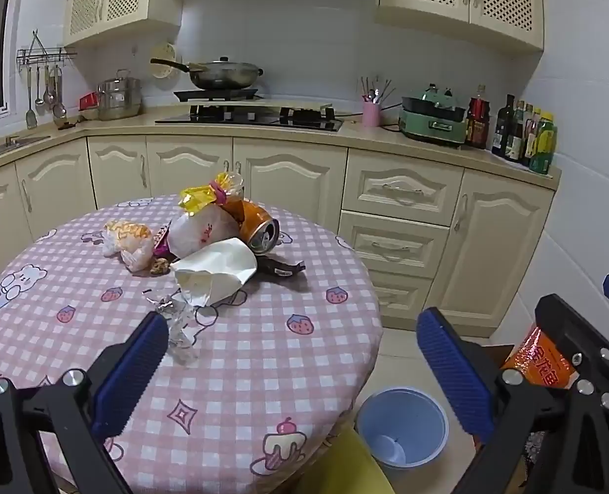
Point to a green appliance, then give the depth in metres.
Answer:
(431, 114), 0.940 metres

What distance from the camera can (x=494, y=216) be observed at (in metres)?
0.946

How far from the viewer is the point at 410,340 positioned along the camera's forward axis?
1234 millimetres

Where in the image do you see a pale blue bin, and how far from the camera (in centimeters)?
(402,426), 77.4 centimeters

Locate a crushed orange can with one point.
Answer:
[258,228]

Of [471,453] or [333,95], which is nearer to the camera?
[471,453]

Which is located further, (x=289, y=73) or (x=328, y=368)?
(x=289, y=73)

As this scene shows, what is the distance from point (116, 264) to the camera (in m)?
0.370

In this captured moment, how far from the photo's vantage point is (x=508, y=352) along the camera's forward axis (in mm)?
949

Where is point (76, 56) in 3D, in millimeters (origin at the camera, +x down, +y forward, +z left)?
(-1219, 1260, 1483)

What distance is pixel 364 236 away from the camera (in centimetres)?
108.8

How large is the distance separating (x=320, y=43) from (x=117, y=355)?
1.563 m

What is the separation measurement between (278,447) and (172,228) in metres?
0.251

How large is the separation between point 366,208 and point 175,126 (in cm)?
77.4

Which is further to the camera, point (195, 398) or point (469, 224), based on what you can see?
point (469, 224)

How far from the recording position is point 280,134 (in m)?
0.965

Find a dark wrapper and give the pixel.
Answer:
[283,268]

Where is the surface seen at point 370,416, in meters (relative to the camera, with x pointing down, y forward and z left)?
(0.481, 0.748, -0.188)

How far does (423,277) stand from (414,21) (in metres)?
1.115

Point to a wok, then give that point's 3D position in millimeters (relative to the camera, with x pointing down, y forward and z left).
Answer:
(221, 76), at (-729, 1121, 352)

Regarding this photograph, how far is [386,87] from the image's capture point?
1.280 meters

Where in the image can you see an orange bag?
(540, 360)

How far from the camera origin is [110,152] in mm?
1126
